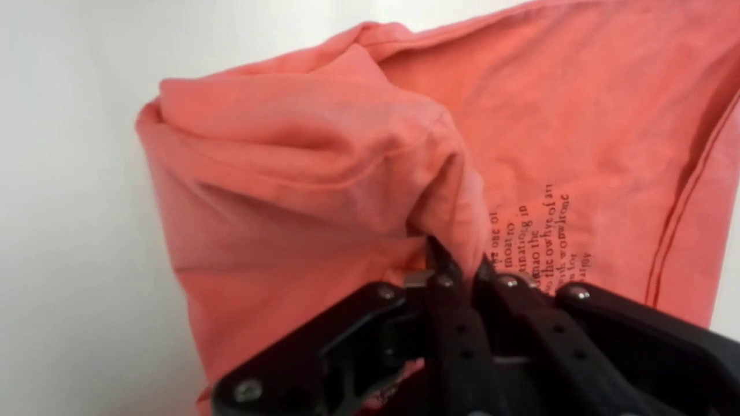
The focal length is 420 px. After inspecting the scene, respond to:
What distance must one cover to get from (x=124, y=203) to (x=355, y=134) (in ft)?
0.42

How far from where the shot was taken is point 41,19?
0.18 metres

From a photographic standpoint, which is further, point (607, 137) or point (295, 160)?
point (607, 137)

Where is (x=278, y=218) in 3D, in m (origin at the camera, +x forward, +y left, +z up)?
(0.165, 0.036, -0.004)

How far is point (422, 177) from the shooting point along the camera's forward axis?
0.15m

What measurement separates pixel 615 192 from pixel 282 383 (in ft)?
0.77

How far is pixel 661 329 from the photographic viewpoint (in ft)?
0.34

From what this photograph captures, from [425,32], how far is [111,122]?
15.6 cm

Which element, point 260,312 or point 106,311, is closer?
point 260,312

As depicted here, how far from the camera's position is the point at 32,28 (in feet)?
0.60

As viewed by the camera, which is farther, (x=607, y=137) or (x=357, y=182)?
(x=607, y=137)

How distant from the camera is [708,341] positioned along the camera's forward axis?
9.9 centimetres

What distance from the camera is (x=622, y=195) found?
10.03 inches

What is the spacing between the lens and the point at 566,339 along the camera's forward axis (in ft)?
0.31

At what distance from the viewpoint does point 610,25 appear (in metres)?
0.24

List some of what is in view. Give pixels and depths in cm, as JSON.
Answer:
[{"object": "table", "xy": [81, 231], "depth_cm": 20.4}, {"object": "red sweatshirt", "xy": [428, 150], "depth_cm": 14.7}]

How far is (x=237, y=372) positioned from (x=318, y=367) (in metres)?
0.02

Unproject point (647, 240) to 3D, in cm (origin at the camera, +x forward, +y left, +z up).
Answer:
(26.9, -17.4, -2.0)
